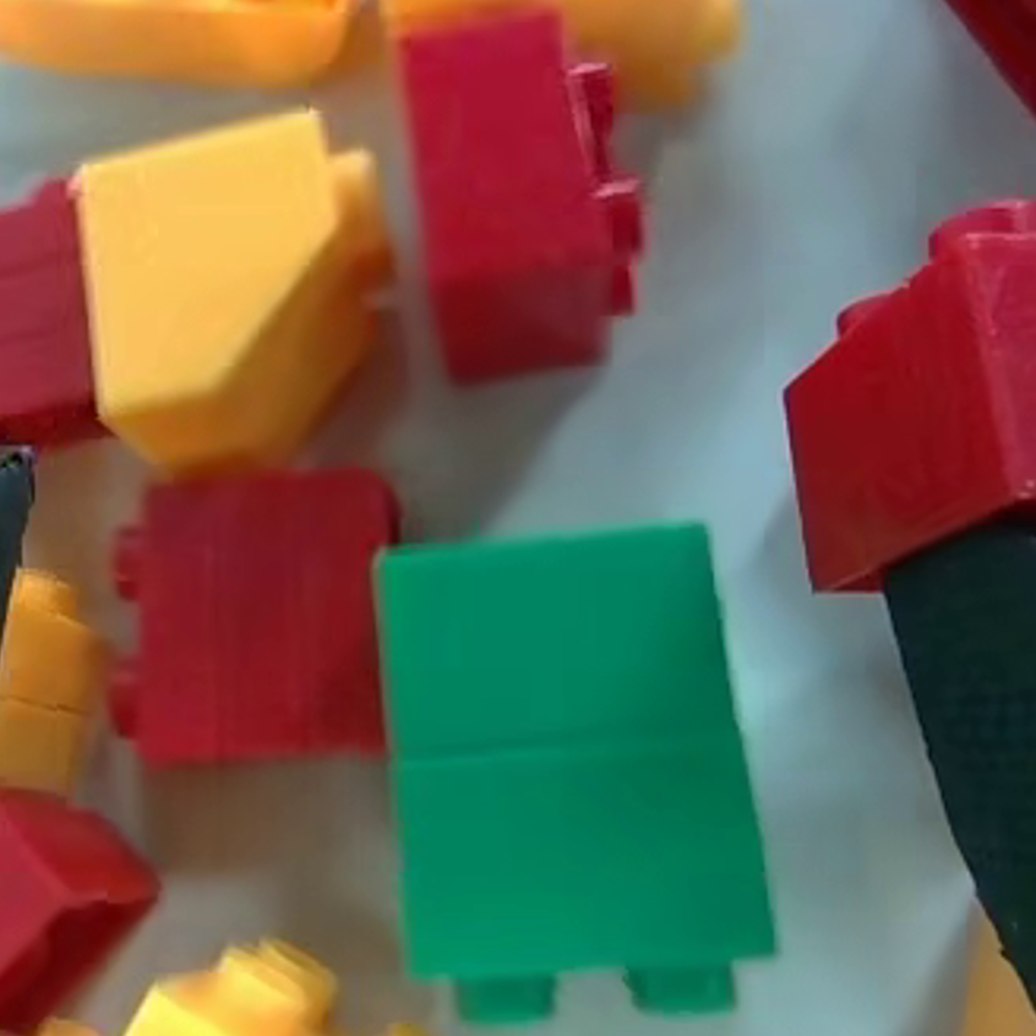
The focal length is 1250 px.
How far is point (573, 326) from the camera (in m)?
0.137
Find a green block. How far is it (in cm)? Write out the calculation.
Position in the image: (563, 753)
Edges: (556, 536), (592, 967)
Size in the image = √((592 − 556)² + (967 − 536)²) = 433 px
Actual size ≈ 3.5 cm
Distance = focal length × actual size ÷ size in the image = 1250 × 3.5 ÷ 433 = 10.1 cm
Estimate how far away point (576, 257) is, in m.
0.123
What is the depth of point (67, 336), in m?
0.137
